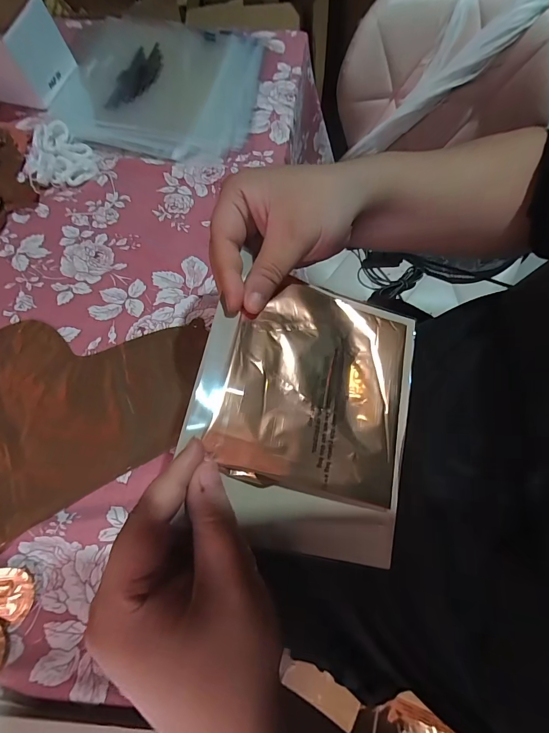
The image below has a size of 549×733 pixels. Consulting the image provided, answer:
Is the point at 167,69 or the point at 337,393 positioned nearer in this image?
the point at 337,393

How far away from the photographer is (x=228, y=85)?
464mm

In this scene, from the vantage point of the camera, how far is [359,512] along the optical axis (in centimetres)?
24.9

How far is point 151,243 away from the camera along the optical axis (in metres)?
0.40

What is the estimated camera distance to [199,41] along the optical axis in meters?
0.48

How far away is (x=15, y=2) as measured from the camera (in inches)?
18.32

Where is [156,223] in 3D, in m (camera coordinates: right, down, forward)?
(-0.136, -0.164, 0.409)

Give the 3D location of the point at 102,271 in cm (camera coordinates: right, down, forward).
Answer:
(-18.9, -10.4, 39.0)

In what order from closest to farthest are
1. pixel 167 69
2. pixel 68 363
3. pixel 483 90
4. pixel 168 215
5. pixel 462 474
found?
pixel 462 474 → pixel 68 363 → pixel 168 215 → pixel 167 69 → pixel 483 90

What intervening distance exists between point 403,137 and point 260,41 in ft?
1.32

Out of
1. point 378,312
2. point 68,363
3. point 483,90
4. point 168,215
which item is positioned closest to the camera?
point 378,312

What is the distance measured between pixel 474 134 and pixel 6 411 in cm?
92.7

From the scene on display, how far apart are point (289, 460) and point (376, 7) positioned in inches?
31.82

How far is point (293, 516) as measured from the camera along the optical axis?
0.760 ft

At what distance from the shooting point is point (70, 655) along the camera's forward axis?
272 millimetres

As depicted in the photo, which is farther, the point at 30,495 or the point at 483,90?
the point at 483,90

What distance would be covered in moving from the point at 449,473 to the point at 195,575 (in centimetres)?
17.6

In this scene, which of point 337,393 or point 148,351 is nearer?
point 337,393

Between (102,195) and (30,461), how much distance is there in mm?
305

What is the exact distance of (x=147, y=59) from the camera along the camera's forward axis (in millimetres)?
477

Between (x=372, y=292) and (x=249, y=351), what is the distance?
1.853 ft

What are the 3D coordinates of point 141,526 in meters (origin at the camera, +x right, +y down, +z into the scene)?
(-0.064, 0.076, 0.170)

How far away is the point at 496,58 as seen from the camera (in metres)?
0.63
